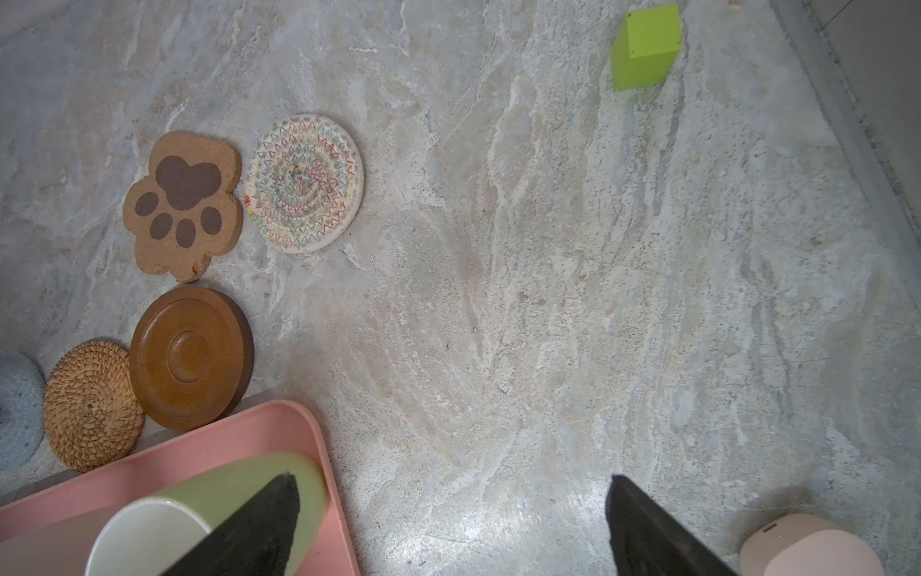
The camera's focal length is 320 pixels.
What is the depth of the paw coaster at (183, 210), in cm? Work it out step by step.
Real size ≈ 11.5 cm
Edge pixels: (168, 270), (203, 136)
Size in the image = sqrt((203 - 168)^2 + (270 - 136)^2) = 138 px
Depth = focal length * real size / size in the image = 320 * 11.5 / 138 = 26.7 cm
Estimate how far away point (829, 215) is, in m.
0.208
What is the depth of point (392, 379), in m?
0.249
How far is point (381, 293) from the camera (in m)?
0.255
